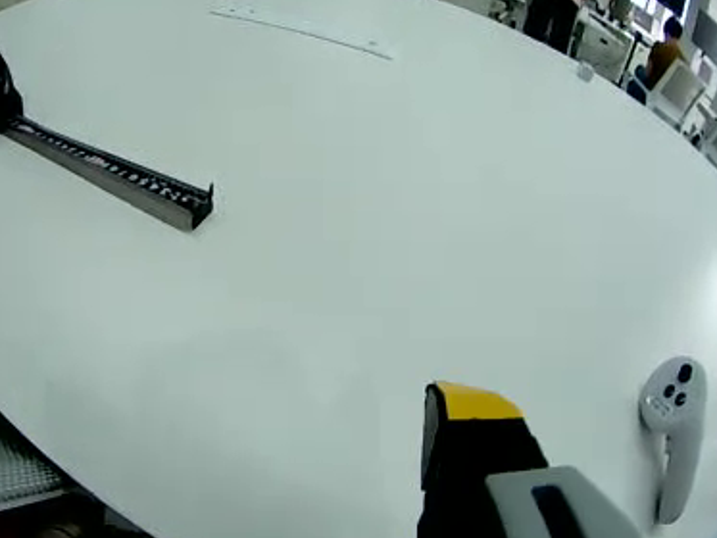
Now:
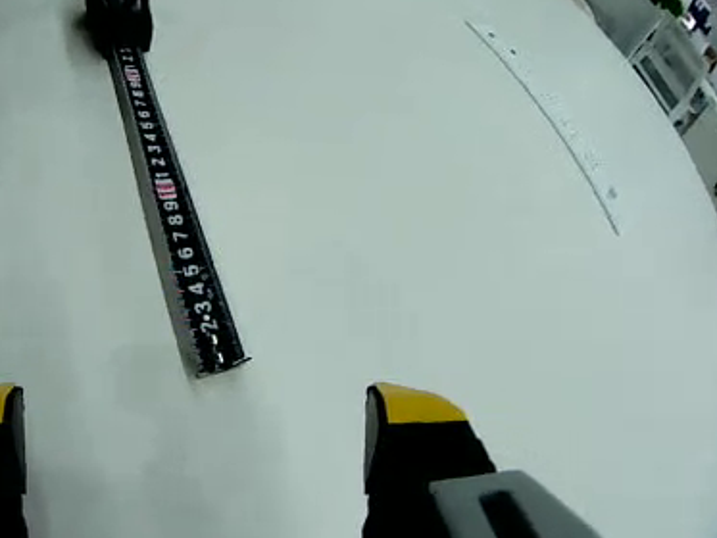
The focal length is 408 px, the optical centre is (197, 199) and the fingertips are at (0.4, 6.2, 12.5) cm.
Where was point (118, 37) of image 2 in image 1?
[2, 115]
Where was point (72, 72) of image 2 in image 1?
out of view
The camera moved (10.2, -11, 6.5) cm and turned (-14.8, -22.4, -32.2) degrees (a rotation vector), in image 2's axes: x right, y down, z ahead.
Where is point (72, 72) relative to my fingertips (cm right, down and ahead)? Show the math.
Same point in image 1: out of view, so can't triangulate
Estimated depth: about 29.5 cm
Right of the camera: about -9.8 cm
Down from the camera: about -9.9 cm
Offset = (right, down, depth) - fingertips = (-9.8, -9.9, 29.5) - (0.4, 6.2, 12.5) = (-10.2, -16.1, 17.0) cm
Between the fingers? no
